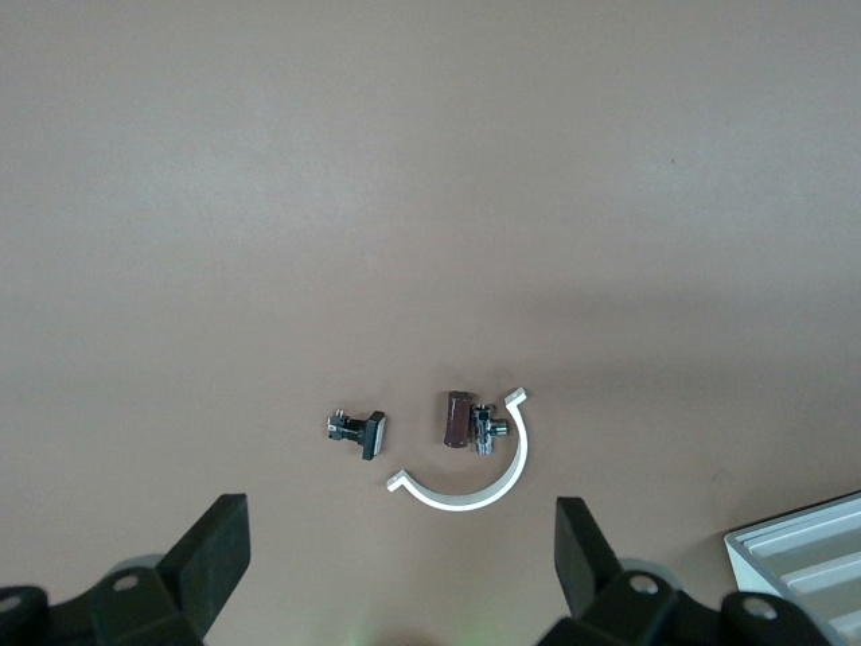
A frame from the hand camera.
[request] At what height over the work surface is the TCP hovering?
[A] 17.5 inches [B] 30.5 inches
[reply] [A]
